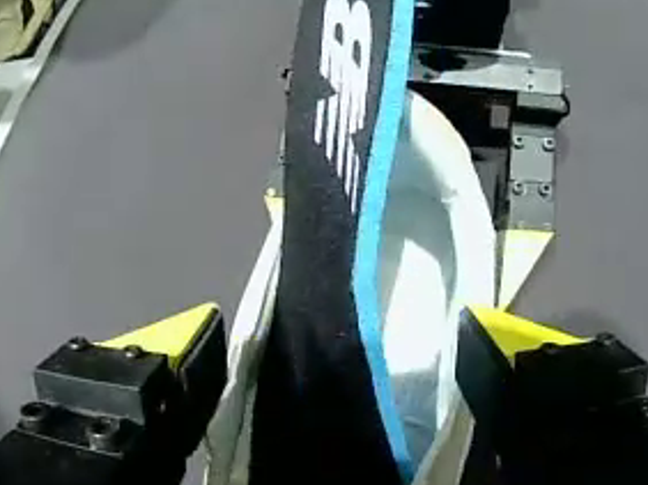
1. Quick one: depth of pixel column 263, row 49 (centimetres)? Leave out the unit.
31.7
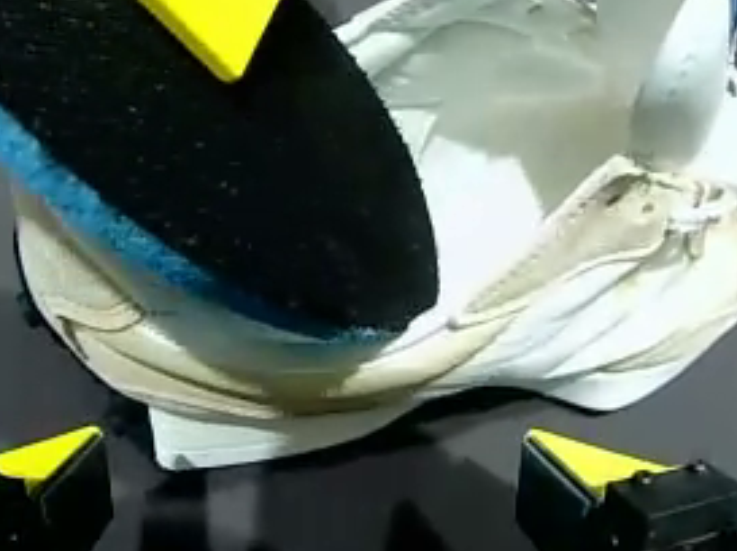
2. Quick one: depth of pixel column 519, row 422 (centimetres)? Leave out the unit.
19.3
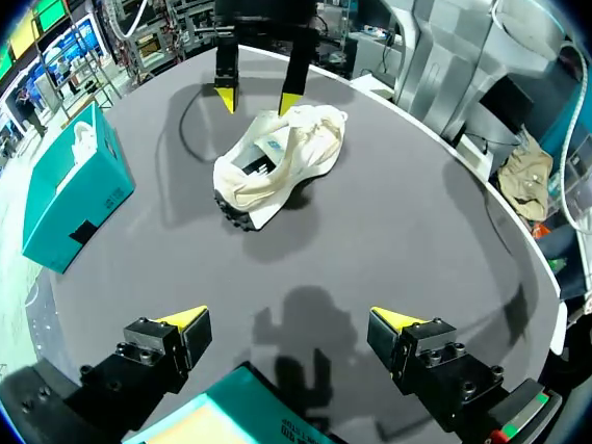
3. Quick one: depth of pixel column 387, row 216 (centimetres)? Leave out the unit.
34.8
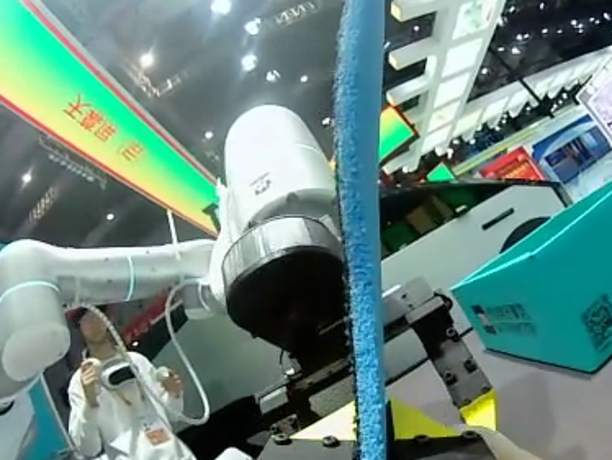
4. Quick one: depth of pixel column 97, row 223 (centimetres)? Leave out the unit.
612.5
